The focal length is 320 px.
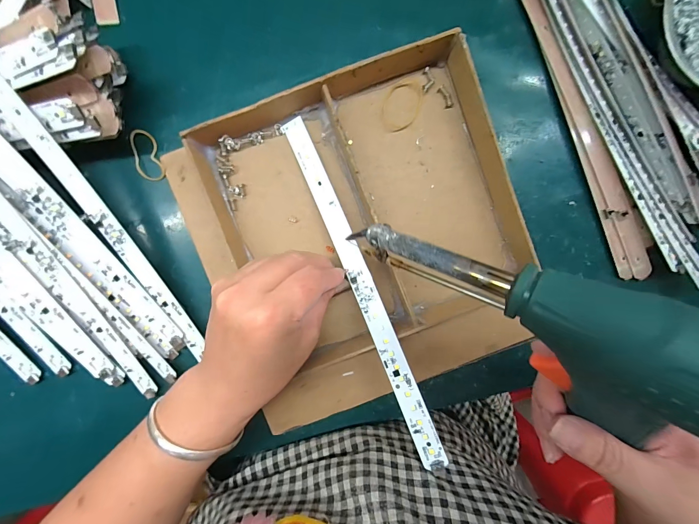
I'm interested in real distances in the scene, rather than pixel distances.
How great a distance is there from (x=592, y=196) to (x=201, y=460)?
14.40 inches

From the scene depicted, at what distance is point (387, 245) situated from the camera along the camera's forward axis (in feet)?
0.60

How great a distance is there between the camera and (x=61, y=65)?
19.8 cm

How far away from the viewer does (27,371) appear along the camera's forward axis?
266mm

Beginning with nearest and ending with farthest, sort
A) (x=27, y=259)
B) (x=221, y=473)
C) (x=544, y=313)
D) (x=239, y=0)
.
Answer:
(x=544, y=313) → (x=27, y=259) → (x=239, y=0) → (x=221, y=473)

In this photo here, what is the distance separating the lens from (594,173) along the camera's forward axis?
265mm

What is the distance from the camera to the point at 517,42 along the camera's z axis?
263 mm

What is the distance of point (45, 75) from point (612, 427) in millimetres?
388

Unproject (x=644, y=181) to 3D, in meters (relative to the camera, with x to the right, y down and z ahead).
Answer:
(0.242, -0.066, 0.259)

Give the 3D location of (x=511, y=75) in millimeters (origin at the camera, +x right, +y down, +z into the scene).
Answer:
(136, -156, 264)

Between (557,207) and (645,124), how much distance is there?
3.50 inches

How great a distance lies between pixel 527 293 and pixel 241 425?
0.20 metres

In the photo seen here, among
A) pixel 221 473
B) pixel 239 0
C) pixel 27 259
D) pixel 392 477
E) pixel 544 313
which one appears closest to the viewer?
pixel 544 313

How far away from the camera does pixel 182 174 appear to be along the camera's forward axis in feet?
0.87

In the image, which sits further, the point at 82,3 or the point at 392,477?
the point at 82,3

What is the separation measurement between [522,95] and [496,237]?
12.0 centimetres

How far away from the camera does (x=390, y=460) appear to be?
225 millimetres

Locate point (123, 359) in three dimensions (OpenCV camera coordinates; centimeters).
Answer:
(-18.8, 8.1, 26.3)

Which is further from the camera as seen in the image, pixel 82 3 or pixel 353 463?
pixel 82 3

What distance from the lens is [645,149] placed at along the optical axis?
259mm

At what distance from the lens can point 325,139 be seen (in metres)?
0.26

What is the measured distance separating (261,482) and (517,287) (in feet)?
0.77

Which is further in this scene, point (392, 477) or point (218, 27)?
point (218, 27)
